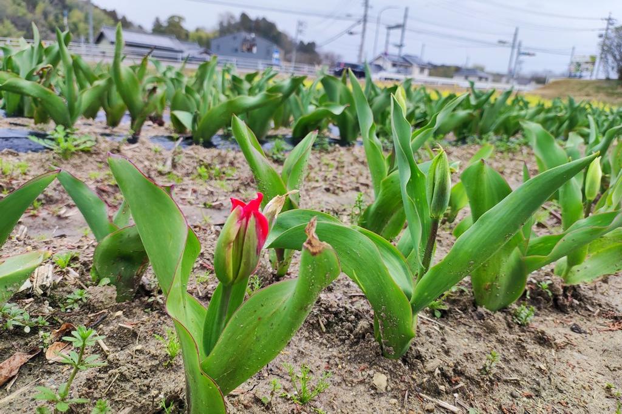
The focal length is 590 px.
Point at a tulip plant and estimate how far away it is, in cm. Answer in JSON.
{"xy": [415, 248], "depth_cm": 51.1}
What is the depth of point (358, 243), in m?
0.502
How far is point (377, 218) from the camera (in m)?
0.531
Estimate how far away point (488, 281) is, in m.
0.526
